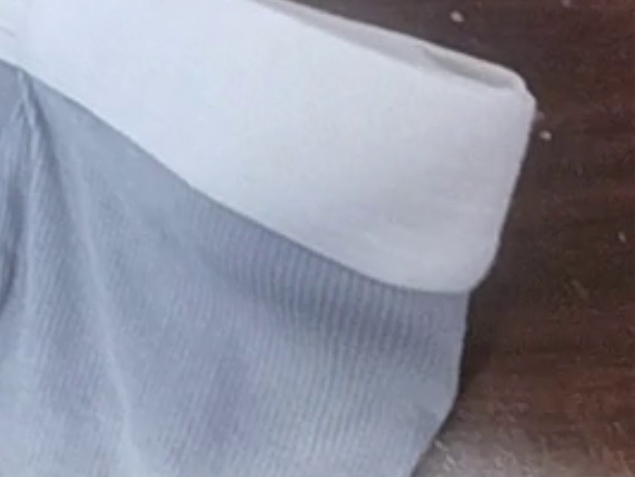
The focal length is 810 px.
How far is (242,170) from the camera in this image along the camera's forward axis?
5.51 inches

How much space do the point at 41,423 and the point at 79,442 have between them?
1.1 cm

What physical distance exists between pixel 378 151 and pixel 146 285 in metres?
0.058

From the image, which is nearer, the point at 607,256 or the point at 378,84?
the point at 378,84

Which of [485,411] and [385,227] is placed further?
[485,411]

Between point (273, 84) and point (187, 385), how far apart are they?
62mm

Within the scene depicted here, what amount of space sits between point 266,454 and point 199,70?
0.246ft

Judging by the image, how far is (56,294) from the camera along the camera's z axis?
170 mm

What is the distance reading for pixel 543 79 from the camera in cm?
15.8

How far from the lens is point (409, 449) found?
5.97 inches

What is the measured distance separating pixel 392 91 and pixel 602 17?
0.057m

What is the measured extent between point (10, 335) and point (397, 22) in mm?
110

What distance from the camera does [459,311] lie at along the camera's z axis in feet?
0.486

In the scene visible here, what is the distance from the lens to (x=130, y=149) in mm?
156

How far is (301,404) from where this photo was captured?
0.503ft

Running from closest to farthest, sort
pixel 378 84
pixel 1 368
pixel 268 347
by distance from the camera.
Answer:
1. pixel 378 84
2. pixel 268 347
3. pixel 1 368

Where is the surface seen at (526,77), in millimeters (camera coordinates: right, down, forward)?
(43, -31, 158)

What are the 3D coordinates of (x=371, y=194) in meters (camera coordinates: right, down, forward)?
(0.009, -0.007, 0.131)

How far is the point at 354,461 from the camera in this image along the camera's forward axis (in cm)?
15.2

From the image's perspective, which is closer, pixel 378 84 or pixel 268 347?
pixel 378 84

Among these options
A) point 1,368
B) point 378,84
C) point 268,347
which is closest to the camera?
point 378,84

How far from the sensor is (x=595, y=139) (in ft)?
0.508

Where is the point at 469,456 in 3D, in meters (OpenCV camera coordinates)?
(0.032, 0.045, 0.162)
